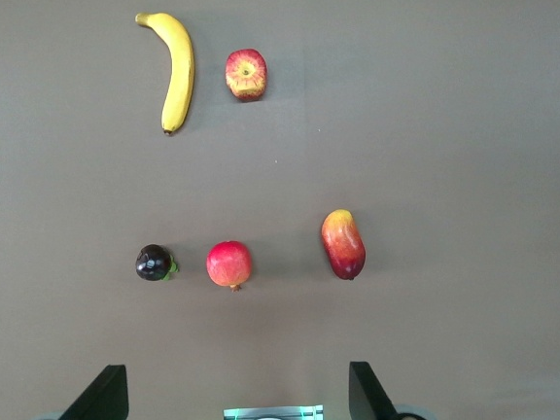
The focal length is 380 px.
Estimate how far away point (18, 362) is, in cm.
72.4
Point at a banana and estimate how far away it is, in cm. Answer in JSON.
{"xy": [171, 31], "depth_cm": 58.4}
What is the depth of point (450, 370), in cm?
72.0
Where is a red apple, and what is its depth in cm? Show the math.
Location: (245, 69)
Endpoints: (246, 49), (246, 100)
Span in pixels = 100 - 49 = 51 px
Real span ~ 7.4 cm
Depth = focal length * real span / span in pixels = 380 * 7.4 / 51 = 55.1 cm
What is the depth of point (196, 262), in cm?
68.2
